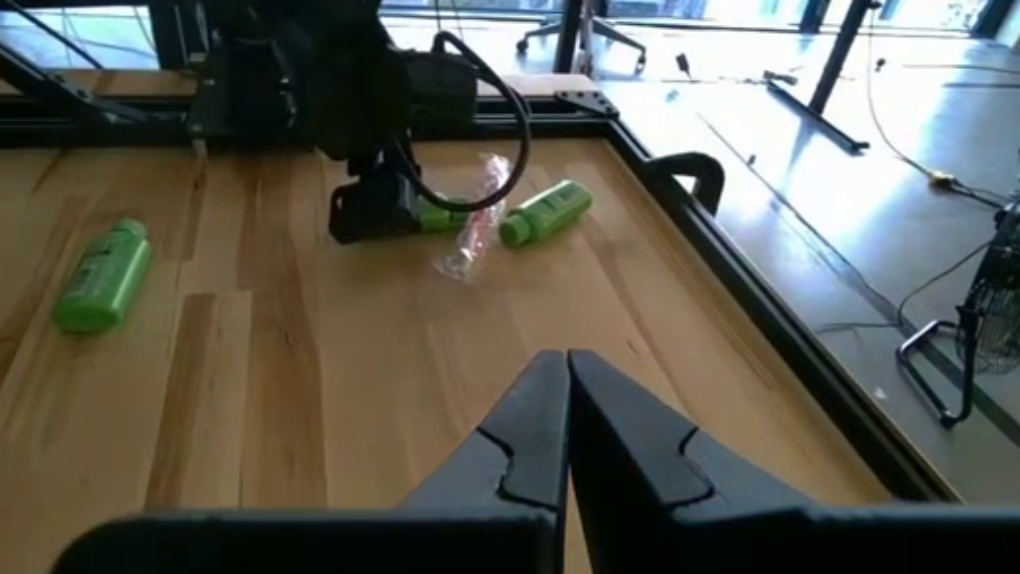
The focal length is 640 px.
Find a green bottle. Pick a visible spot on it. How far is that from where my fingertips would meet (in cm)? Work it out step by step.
Where the fingertips would meet: at (575, 369), depth ~ 10.9 cm
Green bottle: at (102, 285), depth ~ 40.1 cm
Forward = object depth - fingertip depth = 40.1 - 10.9 = 29.2 cm
Right of the fingertips ~ -27.4 cm
Down from the fingertips ~ -0.3 cm
Distance = sqrt(forward**2 + right**2 + down**2) = sqrt(29.2**2 + (-27.4)**2 + (-0.3)**2) = 40.0 cm
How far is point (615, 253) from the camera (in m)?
0.540
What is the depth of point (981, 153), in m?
3.079
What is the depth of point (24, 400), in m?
0.353
